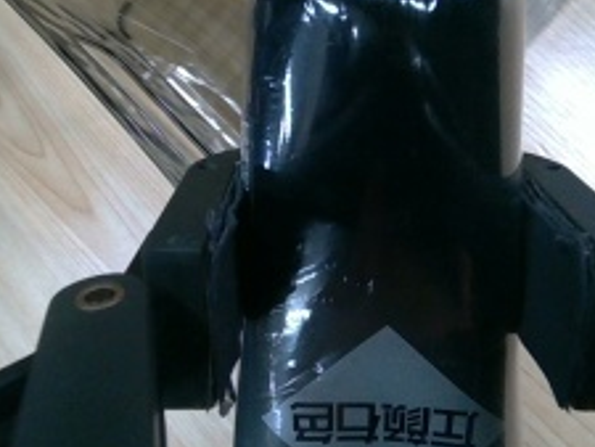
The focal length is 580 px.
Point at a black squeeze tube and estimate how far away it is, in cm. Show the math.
Position in the image: (382, 141)
Opposite edges: (244, 157), (516, 165)
Size in the image = sqrt((516 - 244)**2 + (165 - 157)**2) = 272 px
Physical size ~ 3.9 cm
Distance = focal length * physical size / size in the image = 580 * 3.9 / 272 = 8.3 cm
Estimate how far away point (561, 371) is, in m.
0.077
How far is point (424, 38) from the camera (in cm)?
7.5
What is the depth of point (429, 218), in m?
0.078
